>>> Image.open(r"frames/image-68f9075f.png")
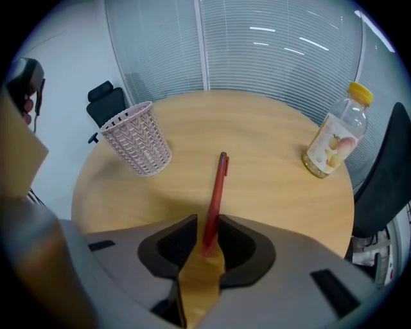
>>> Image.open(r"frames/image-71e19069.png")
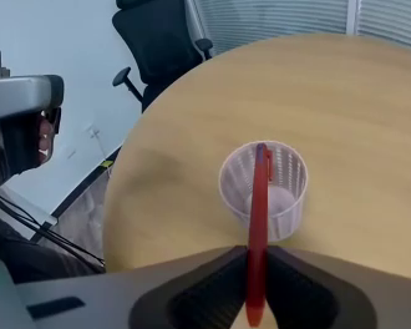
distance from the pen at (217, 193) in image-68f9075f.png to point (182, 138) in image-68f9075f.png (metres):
0.155
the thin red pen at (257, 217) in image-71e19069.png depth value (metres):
0.120
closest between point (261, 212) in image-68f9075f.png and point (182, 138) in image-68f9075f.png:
point (261, 212) in image-68f9075f.png
